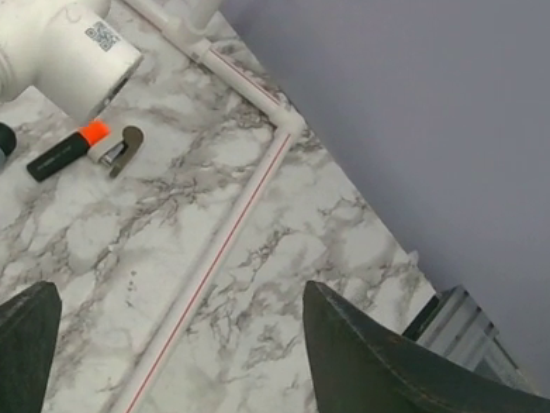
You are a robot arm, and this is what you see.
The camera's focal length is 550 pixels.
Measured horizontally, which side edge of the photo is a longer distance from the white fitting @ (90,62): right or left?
right
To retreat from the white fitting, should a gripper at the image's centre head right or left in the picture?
right
